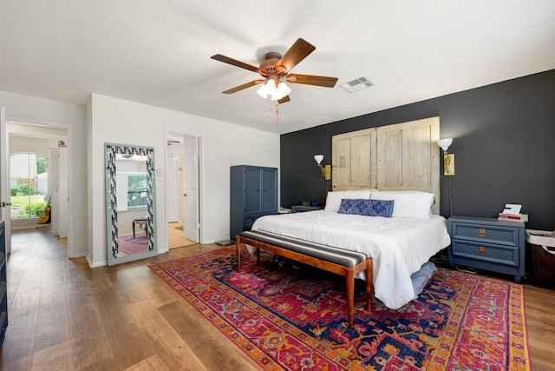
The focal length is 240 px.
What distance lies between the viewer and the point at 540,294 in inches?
96.0

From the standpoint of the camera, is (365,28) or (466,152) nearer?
(365,28)

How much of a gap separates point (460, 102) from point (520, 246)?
6.73 feet

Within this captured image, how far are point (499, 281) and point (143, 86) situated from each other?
5091 mm

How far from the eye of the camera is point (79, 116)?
3945 mm

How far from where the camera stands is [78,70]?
2.73 metres

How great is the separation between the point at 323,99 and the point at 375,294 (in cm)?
283

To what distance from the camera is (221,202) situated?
197 inches

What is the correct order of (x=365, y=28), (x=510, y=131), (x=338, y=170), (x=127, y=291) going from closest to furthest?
(x=365, y=28) → (x=127, y=291) → (x=510, y=131) → (x=338, y=170)

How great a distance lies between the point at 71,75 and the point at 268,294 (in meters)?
3.46

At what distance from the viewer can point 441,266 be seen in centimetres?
332

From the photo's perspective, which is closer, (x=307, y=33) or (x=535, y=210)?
(x=307, y=33)

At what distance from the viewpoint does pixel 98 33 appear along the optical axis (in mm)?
2072

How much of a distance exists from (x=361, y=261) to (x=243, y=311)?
1174 millimetres

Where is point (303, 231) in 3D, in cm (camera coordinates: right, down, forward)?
(32, 55, 281)

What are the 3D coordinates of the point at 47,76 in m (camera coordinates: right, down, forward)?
(-2.79, -1.32, 2.86)

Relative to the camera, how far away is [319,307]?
7.37 ft

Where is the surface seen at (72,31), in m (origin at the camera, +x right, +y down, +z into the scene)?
(-1.78, -1.33, 2.04)

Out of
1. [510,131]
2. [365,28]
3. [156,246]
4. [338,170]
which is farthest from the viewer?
[338,170]

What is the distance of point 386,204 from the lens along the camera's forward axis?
3.44 meters

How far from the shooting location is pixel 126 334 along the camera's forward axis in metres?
1.87

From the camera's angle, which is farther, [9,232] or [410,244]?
[9,232]

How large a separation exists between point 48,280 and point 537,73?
21.5ft
